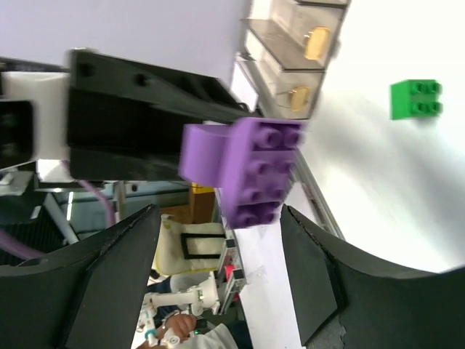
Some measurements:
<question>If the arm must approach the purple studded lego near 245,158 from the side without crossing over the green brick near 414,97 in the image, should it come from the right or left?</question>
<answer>Left.</answer>
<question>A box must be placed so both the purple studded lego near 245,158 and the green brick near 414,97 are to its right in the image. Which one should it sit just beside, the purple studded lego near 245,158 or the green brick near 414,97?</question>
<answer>The purple studded lego.</answer>
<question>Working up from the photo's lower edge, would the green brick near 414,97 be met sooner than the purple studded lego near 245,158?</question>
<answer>No.</answer>
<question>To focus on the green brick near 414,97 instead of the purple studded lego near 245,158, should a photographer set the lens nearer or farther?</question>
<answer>Farther.</answer>
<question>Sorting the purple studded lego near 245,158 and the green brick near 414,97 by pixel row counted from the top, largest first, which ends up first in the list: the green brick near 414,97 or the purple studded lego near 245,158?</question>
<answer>The purple studded lego.</answer>
